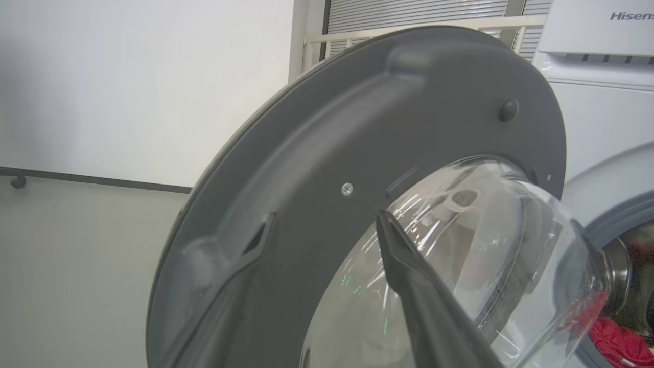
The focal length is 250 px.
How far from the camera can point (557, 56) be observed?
31.9cm

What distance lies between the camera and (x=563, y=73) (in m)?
0.316

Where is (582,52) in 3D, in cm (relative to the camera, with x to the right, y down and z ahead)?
(32.8, -16.3, 29.9)

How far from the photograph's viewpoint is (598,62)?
291 mm

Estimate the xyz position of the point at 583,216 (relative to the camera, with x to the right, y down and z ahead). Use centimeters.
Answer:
(35.7, 5.3, 33.1)

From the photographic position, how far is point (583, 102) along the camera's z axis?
12.07 inches

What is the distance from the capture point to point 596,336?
35.6 centimetres

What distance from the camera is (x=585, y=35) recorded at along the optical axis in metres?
0.297

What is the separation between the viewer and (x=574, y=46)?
30.5 centimetres

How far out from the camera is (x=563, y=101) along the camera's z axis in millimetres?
320

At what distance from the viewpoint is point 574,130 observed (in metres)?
0.317

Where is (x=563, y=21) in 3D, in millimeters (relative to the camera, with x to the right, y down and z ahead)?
(316, -212, 312)
